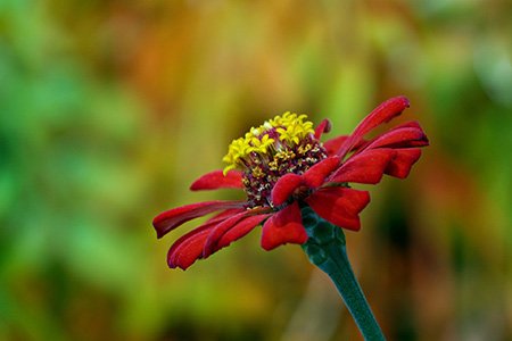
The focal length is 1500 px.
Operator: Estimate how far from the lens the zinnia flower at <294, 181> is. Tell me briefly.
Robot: The depth of the zinnia flower at <294, 181> is 265 millimetres.
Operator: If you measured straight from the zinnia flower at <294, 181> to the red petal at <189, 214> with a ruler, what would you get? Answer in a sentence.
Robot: The straight-line distance between the zinnia flower at <294, 181> and the red petal at <189, 214> is 33 millimetres.
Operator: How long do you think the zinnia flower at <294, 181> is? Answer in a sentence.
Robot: The real-world length of the zinnia flower at <294, 181> comes to approximately 52 millimetres.
